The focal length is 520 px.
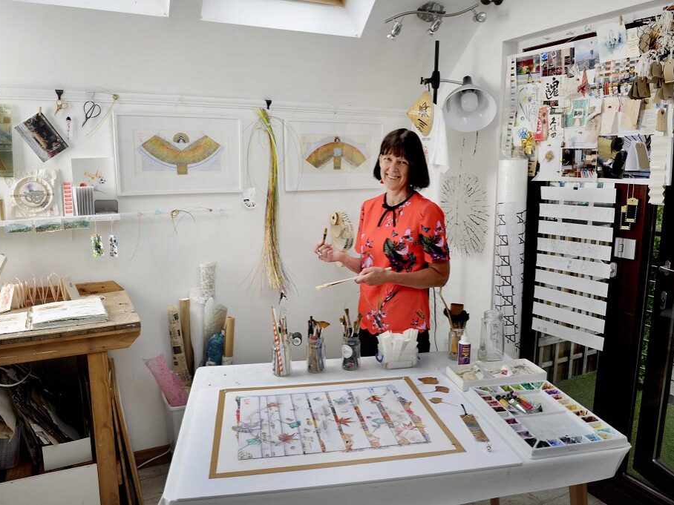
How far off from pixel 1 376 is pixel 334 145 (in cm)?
209

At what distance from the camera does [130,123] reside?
266cm

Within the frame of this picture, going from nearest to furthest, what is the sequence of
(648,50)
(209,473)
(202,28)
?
(209,473) → (648,50) → (202,28)

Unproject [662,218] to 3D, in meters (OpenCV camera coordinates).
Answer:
(1.40, -0.15, 2.22)

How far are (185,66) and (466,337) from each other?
1.94m

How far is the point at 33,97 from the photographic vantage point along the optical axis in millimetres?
2456

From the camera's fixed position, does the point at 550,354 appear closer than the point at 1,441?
No

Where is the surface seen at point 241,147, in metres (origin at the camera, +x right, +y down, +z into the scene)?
(-0.54, -0.59, 2.90)

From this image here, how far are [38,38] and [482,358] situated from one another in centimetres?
238

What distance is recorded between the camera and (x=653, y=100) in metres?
2.14

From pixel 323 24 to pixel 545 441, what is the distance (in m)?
2.28

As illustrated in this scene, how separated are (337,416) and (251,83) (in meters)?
1.96

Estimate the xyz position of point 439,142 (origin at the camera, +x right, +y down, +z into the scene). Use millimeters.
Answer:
(567, -610, 2839)

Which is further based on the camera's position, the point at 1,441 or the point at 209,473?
the point at 1,441

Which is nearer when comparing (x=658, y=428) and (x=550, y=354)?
(x=658, y=428)

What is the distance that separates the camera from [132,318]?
2.27 meters

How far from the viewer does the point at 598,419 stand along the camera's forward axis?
1.58 m

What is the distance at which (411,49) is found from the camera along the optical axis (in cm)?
296

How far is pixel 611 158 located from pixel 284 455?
1.94 metres

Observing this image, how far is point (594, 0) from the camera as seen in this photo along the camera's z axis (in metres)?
2.27

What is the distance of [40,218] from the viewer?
8.08 feet

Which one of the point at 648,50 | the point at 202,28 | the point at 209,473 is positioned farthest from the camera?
the point at 202,28

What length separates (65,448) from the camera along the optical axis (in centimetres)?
228
